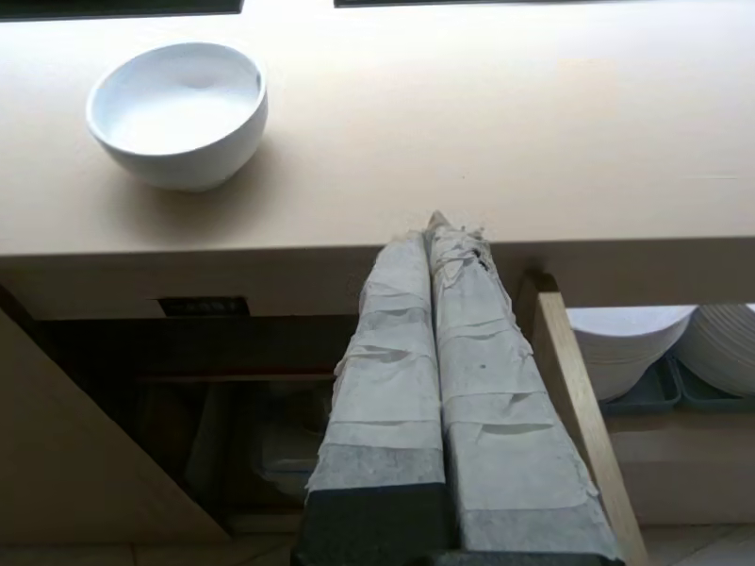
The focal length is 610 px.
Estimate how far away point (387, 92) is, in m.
0.453
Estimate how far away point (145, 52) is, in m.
0.405
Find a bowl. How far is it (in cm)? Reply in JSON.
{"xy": [176, 106], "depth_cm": 42.4}
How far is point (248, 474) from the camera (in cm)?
105.9
